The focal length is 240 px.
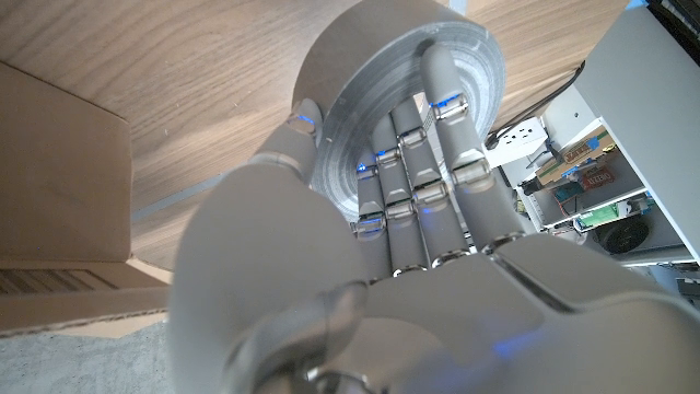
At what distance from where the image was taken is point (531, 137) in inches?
18.49

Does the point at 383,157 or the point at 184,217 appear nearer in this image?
the point at 383,157

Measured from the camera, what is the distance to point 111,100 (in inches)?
8.54

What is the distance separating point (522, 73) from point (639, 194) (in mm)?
1510

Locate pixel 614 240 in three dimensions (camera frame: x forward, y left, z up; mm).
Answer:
(1595, -1732, -188)

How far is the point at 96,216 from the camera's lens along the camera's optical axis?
192 millimetres

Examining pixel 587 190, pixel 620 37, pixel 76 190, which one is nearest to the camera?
pixel 76 190

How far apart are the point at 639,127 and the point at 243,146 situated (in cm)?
166.8

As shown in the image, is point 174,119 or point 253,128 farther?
point 253,128

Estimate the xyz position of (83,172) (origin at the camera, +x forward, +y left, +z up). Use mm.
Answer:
(193, 213, 27)

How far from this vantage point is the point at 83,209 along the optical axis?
185 millimetres

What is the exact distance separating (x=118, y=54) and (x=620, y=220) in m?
2.400

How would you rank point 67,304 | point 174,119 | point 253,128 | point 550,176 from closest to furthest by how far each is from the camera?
point 67,304
point 174,119
point 253,128
point 550,176

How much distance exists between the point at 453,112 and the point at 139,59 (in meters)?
0.244

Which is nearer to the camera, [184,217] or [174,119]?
[174,119]

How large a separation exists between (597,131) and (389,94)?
167.8cm

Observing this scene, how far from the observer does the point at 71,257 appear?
0.170 meters

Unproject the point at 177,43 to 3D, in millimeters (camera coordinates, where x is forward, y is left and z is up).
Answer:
(193, 138, 121)

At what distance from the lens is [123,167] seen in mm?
220

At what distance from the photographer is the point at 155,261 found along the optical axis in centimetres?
58.7

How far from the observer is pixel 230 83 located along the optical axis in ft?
0.772

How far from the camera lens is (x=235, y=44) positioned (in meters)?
0.206

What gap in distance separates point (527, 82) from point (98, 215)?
534 mm
